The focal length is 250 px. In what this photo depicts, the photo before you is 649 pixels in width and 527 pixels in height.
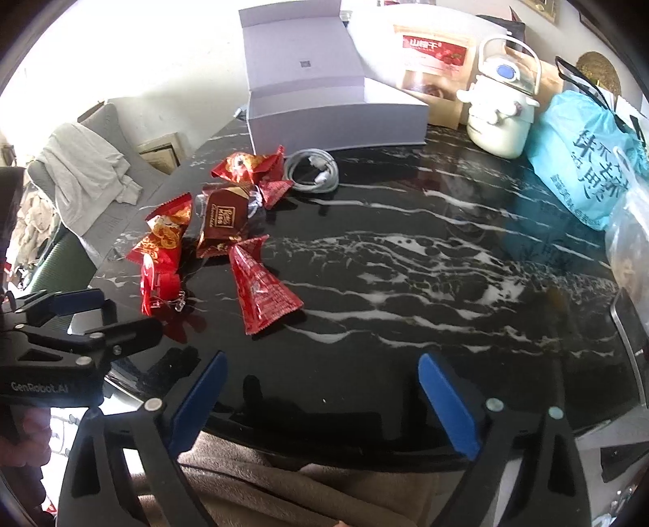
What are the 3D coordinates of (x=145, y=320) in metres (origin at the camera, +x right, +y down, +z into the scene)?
(-0.100, 0.023, 0.113)

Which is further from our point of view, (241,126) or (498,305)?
(241,126)

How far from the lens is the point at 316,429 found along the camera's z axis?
11.1 cm

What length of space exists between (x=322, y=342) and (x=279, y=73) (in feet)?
1.548

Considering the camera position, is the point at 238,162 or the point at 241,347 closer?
the point at 241,347

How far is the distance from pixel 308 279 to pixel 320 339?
0.140 ft

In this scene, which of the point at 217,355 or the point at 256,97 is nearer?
the point at 217,355

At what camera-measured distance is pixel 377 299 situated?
0.498 ft

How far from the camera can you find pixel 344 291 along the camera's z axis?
15.7 centimetres

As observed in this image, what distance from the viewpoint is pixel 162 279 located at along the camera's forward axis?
0.482ft

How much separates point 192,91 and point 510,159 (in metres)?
0.917

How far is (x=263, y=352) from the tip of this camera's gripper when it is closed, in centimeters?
3.7

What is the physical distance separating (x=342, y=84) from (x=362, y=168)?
28.2cm

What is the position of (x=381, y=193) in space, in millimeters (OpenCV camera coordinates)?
(53, -79, 214)

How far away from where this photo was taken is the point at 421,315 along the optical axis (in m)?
0.143

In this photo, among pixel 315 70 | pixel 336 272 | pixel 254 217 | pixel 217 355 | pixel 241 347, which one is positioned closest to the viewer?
pixel 217 355

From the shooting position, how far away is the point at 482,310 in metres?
0.140

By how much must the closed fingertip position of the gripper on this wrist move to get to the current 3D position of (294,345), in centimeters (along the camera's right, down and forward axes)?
(-1.7, 0.1, 0.9)

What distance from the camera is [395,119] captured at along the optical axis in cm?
24.8

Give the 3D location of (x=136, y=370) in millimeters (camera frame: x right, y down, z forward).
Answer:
(-131, 63, 130)

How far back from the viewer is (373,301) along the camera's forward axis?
151 mm

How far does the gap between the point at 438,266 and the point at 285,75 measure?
0.435 m

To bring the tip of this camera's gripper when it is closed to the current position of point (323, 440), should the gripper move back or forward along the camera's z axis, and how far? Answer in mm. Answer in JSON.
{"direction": "back", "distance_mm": 22}

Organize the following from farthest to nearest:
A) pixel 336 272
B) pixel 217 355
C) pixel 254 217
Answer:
pixel 254 217
pixel 336 272
pixel 217 355

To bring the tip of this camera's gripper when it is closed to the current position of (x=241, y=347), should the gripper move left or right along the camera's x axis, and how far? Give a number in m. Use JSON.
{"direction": "left", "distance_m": 0.050}

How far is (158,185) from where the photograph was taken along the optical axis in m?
0.748

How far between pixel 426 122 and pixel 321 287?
0.871ft
